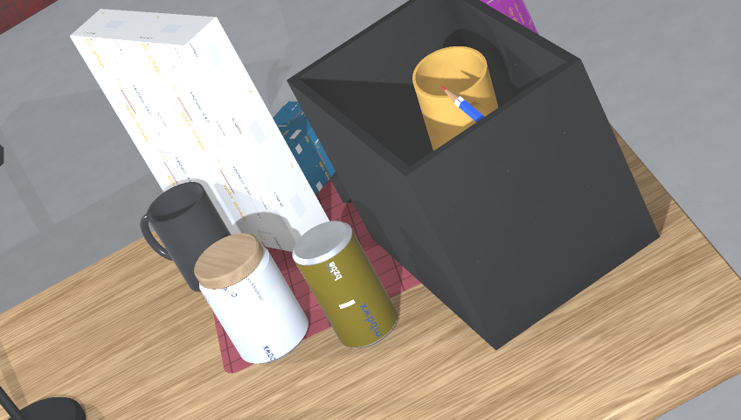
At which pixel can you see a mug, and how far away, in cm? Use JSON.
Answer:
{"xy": [183, 227], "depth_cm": 219.2}

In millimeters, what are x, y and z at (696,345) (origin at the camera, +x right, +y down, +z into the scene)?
(297, 123, 1806)

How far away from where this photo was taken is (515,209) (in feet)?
6.157

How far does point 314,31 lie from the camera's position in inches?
185.31

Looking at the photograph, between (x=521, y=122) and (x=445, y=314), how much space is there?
25.9cm

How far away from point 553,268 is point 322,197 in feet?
1.477

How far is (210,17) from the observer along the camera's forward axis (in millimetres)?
2098

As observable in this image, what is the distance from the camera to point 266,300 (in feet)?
6.671

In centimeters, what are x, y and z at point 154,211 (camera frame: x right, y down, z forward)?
(-24.4, 0.1, 223.5)

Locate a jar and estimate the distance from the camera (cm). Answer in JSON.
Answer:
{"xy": [251, 298], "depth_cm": 202.5}

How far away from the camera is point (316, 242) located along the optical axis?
198.4 centimetres

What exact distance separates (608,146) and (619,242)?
0.104 meters

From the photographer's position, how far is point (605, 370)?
1.832 m

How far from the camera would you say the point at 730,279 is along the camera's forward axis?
6.100 ft

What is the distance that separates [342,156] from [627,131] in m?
1.823

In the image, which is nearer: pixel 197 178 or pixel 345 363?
pixel 345 363

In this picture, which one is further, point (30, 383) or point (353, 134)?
point (30, 383)

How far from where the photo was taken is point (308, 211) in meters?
2.214

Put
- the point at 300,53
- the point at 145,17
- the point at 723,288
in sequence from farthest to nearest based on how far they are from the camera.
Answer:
the point at 300,53 → the point at 145,17 → the point at 723,288
